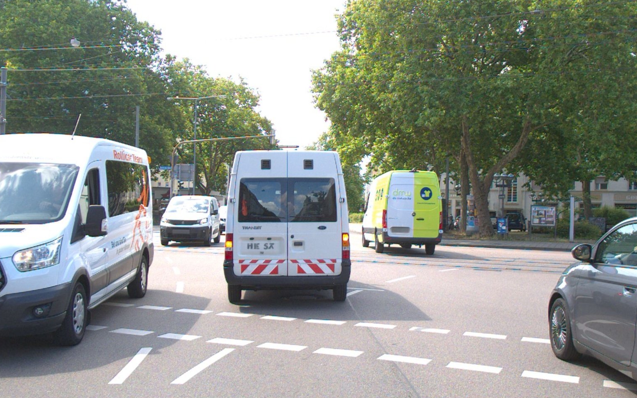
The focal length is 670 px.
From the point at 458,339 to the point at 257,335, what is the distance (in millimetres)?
2520

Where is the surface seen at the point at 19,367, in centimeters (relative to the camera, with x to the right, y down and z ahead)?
(-293, 158, 656)

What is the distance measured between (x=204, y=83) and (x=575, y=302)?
251 ft

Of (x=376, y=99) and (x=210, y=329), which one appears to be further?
(x=376, y=99)

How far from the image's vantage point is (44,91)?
188ft

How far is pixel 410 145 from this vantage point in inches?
2394

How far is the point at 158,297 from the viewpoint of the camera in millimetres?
11382

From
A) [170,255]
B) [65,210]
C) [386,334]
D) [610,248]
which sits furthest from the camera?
[170,255]

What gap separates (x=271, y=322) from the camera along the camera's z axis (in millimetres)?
8876

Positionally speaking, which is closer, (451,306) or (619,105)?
(451,306)

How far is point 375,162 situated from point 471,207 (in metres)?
22.8

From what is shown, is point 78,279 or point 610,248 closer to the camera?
point 610,248

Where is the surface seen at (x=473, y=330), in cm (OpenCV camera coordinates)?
(193, 156, 838)

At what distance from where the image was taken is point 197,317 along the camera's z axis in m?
9.34

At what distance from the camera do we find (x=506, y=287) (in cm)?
1296

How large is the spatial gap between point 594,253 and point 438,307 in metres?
4.29

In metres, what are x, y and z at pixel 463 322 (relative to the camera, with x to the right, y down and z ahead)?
(1.93, 1.57, 8.93)

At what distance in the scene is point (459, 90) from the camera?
37.4 metres

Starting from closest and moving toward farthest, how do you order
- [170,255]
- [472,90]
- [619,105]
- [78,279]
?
1. [78,279]
2. [170,255]
3. [619,105]
4. [472,90]

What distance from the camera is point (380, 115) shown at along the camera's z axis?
141 feet

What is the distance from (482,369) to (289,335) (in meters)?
2.48

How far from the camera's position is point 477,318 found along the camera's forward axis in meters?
9.30

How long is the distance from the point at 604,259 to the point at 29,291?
226 inches
